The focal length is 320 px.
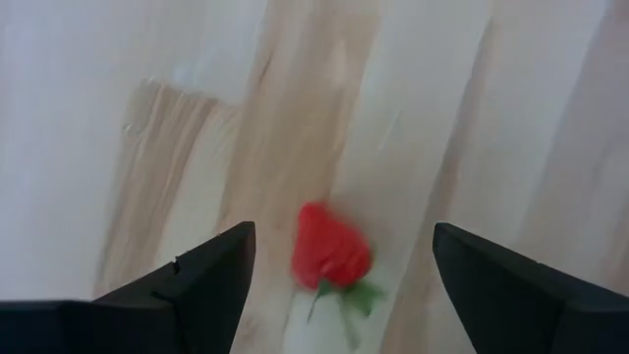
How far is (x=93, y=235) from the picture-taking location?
13.0 cm

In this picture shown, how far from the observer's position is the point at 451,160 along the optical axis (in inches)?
5.39

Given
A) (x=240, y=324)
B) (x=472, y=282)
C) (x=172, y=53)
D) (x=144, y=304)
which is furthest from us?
(x=240, y=324)

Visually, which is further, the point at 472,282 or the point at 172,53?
the point at 172,53

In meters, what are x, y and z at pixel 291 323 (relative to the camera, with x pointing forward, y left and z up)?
(0.144, 0.012, -0.065)

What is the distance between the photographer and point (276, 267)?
13.8 cm

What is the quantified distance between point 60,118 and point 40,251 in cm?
5.6

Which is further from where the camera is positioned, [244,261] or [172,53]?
[172,53]

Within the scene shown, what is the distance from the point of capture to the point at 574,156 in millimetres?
141

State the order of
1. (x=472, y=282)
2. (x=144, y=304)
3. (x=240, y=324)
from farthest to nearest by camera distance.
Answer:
(x=240, y=324)
(x=472, y=282)
(x=144, y=304)

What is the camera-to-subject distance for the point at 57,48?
0.381 feet

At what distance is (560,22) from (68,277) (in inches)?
9.08

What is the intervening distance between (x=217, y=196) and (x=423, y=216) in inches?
3.49

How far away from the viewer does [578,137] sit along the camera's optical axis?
140 millimetres

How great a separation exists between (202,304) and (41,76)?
0.114 meters

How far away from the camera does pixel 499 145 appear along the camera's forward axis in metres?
0.137

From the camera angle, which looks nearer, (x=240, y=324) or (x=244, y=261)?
(x=244, y=261)

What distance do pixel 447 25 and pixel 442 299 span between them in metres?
0.120

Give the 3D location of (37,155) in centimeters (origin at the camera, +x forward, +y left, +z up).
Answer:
(12.2, 10.9, 0.9)

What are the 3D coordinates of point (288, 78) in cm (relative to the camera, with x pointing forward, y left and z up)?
(12.5, 1.1, 4.0)

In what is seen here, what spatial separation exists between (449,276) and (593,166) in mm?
104

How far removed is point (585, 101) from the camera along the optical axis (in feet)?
0.449

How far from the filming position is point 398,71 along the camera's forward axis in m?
0.128
